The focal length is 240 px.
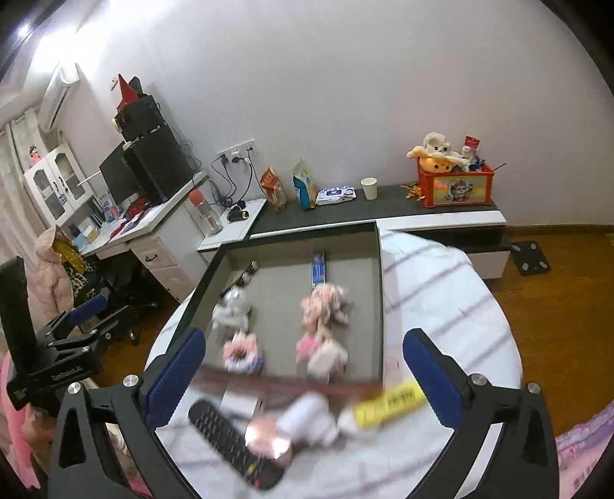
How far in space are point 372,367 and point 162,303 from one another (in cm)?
188.6

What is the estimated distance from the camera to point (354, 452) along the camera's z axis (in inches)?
6.89

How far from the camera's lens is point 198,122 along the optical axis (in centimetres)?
103.8

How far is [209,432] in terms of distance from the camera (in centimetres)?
21.8

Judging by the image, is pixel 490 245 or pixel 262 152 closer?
pixel 490 245

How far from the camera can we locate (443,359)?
0.076m

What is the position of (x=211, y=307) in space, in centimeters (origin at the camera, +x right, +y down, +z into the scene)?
(-15.3, 7.5, 37.4)

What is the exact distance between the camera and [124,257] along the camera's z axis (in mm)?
1528

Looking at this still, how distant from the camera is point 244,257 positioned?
1.406 feet

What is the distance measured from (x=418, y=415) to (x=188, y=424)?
0.285 m

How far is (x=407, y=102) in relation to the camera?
30.91 inches

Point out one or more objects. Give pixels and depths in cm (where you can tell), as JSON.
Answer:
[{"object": "blue box", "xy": [317, 267], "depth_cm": 35.6}, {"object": "yellow box", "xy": [388, 403], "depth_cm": 18.4}, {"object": "dark-rimmed tray", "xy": [379, 292]}, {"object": "black remote", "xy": [234, 441], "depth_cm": 20.6}, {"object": "pink doll", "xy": [324, 307], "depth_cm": 25.7}, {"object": "white bottle", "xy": [307, 420], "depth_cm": 18.3}]

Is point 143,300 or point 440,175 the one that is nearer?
point 440,175

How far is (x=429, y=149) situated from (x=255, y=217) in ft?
2.909

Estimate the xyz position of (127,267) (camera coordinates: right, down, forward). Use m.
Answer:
(-1.347, 0.036, 1.456)

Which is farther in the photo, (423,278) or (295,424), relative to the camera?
(423,278)

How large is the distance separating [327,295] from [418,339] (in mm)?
178

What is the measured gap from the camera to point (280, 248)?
0.399 meters
